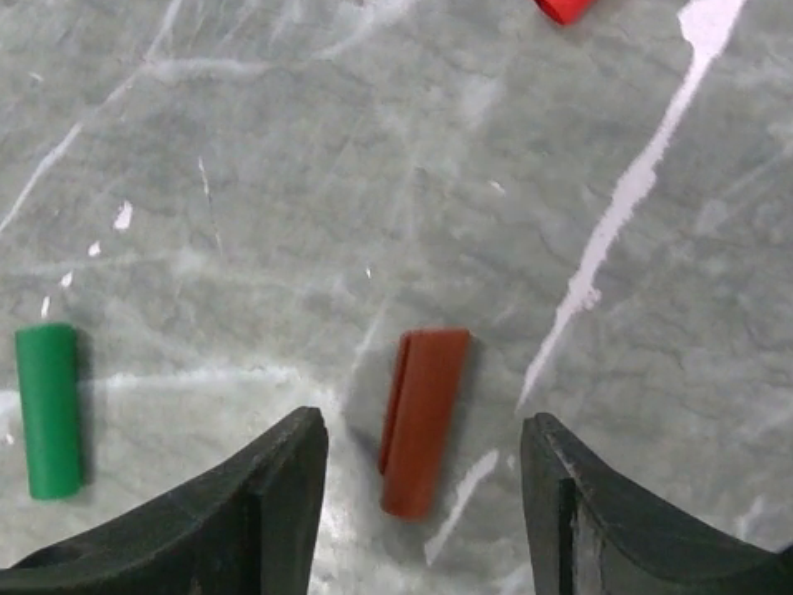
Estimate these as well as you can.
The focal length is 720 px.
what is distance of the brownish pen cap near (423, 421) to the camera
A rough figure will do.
15 cm
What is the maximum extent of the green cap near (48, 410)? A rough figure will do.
4 cm
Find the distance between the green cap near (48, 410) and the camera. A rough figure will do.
17 cm
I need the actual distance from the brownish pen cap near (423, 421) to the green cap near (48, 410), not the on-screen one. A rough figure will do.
9 cm
